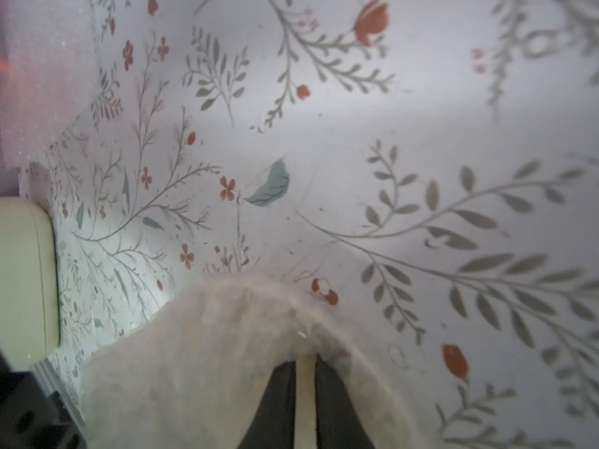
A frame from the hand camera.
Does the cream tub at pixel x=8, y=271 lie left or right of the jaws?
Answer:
left
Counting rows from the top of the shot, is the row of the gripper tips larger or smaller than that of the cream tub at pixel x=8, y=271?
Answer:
larger
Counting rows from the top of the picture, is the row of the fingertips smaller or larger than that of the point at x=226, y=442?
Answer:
smaller
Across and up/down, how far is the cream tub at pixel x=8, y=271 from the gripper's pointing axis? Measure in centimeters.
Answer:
33.6cm to the left, then 8.7cm down
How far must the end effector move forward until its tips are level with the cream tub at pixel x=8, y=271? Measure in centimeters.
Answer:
~16.2cm
